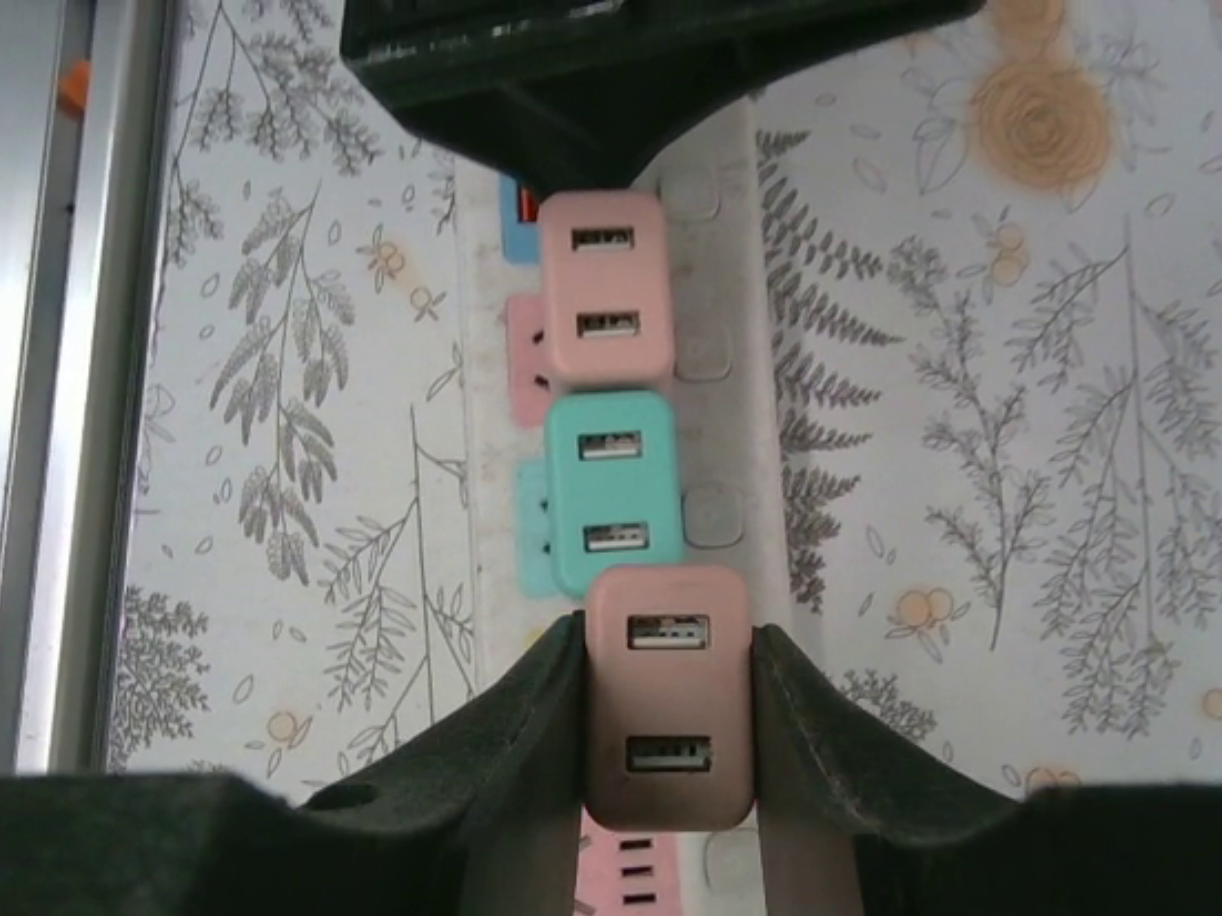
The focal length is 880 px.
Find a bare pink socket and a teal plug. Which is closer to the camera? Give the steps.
Bare pink socket: at (664, 704), depth ≈ 12.9 cm
Teal plug: at (611, 442), depth ≈ 16.9 cm
Depths: 12.9 < 16.9
Answer: bare pink socket
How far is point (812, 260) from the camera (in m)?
0.256
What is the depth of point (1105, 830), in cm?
3.4
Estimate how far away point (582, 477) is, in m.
0.167
